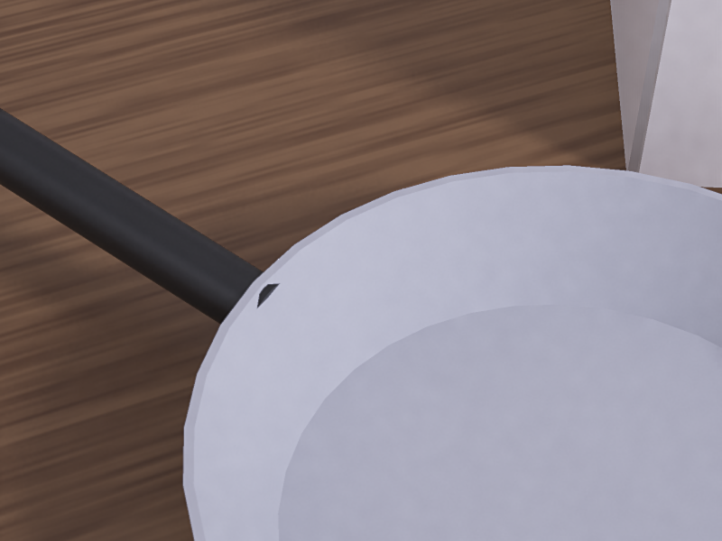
Q1. Please report the distance between the lens and the spot at pixel (484, 175).
A1. 57.2 centimetres

Q2. Compute the depth of the spot at pixel (226, 490) in camera coordinates.
A2. 49.7 centimetres

Q3. Range to the spot at pixel (103, 83)?
A3. 67.2 centimetres

Q4. What's the z-distance of the spot at pixel (681, 80) from the camera?
A4. 60.1 centimetres

Q5. I need the actual distance from the spot at pixel (484, 175) to the spot at pixel (103, 83), not the on-screen one.
A5. 18.0 centimetres

Q6. What's the camera depth reading for the spot at pixel (652, 149)?
A6. 62.4 centimetres

